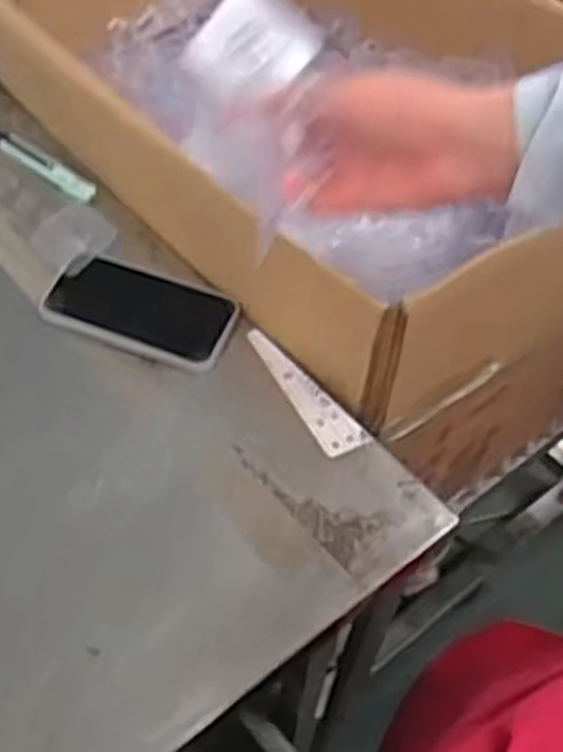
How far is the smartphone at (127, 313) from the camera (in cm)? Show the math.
Edges: (51, 285), (228, 341)
Physical span across the view ≈ 14.5 cm
Span in the image = √((228 − 51)² + (341 − 285)²) = 186 px
Focal length ≈ 950 px
Distance from the camera = focal length × physical span / span in the image = 950 × 14.5 / 186 = 74.1 cm
